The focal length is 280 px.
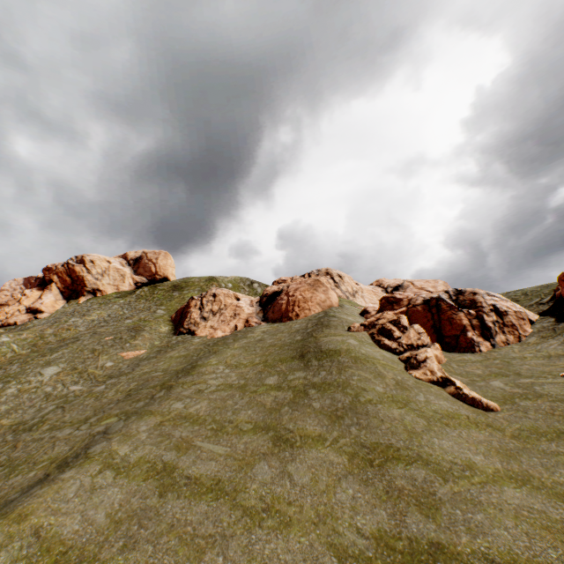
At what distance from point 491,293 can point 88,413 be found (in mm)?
32518

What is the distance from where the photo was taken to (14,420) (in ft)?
64.3

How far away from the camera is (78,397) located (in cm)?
2122

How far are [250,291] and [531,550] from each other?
179ft

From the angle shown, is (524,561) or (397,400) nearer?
(524,561)

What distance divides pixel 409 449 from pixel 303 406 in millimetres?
4897

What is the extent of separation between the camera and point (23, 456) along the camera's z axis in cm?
1431

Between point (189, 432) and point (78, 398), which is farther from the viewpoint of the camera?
point (78, 398)

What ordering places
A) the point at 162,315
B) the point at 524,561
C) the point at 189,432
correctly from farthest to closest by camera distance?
the point at 162,315 → the point at 189,432 → the point at 524,561

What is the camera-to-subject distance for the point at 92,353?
3011 centimetres

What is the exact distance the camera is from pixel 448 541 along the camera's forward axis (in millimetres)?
7352

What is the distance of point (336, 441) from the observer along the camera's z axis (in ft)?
37.4

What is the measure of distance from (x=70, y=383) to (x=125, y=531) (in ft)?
70.1

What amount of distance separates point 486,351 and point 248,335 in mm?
20140

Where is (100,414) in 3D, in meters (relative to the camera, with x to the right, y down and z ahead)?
(-10.88, 7.97, 16.94)

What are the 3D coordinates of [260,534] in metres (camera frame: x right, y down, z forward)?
(-0.61, 7.15, 7.98)

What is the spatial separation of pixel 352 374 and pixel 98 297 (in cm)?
6095

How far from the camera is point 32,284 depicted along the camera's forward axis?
65.8m

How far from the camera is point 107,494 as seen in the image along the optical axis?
9.81m

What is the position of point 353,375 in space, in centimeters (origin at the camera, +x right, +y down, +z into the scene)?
(393, 514, 1543)

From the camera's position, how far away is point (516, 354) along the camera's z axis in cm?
2002

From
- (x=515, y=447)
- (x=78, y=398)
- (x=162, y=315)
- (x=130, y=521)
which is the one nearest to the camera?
(x=130, y=521)

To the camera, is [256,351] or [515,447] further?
[256,351]
